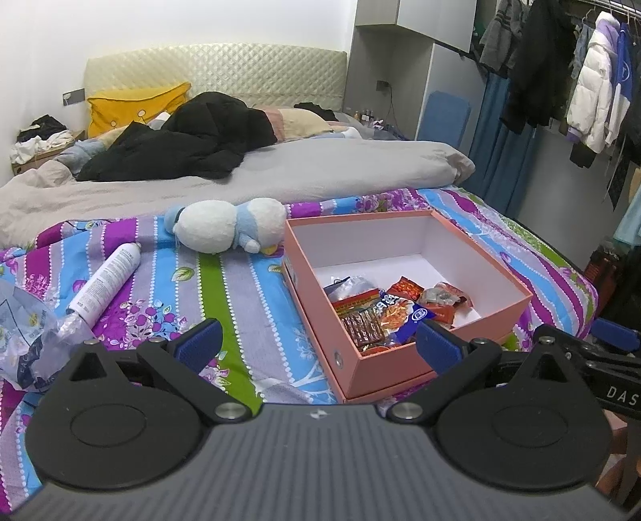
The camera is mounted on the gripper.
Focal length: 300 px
true distance pixel 306,332 to pixel 146,154 (centimeters): 67.2
farther item, pixel 146,154 vs pixel 306,332: pixel 146,154
camera depth of pixel 492,112 (centimeters): 204.4
distance camera to pixel 174,164 (centimeters): 75.8
less depth (pixel 354,263 vs pixel 268,24): pixel 354,263
pixel 256,278 depth estimate (centimeters): 55.7
pixel 268,24 to pixel 174,164 straight line (centimeters): 151.5
estimated 3D distance, pixel 354,263 to pixel 256,278 (centimeters): 20.9
